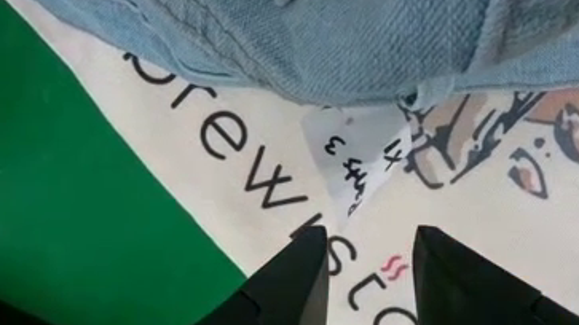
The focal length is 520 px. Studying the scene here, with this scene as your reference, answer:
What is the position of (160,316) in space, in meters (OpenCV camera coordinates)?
(-0.063, 0.075, 0.253)

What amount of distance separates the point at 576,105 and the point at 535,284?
0.229ft

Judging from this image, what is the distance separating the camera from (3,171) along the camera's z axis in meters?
0.25

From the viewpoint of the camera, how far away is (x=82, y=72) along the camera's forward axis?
8.68 inches

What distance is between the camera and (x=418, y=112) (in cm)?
18.5

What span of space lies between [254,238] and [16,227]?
127 mm

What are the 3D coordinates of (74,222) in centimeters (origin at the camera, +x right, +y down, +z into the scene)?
(-10.2, 2.8, 24.9)

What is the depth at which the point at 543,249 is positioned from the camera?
187 mm

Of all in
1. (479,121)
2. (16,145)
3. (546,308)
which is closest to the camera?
(546,308)

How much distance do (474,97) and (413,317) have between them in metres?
0.10

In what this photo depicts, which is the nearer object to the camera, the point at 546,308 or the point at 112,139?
the point at 546,308

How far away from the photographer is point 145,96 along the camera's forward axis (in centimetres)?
21.5

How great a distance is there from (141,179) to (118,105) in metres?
0.03

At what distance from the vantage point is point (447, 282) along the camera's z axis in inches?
3.13

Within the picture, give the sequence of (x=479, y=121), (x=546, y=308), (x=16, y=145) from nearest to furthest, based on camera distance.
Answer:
(x=546, y=308) < (x=479, y=121) < (x=16, y=145)

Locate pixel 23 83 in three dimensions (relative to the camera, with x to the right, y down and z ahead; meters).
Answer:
(-0.118, -0.035, 0.231)

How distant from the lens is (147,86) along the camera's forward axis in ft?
0.70

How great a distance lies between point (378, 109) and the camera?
0.19 metres

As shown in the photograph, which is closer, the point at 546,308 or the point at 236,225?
the point at 546,308

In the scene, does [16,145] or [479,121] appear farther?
[16,145]

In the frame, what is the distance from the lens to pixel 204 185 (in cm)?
22.1

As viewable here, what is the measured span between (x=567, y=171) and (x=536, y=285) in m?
0.05

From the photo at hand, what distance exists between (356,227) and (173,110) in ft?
0.29
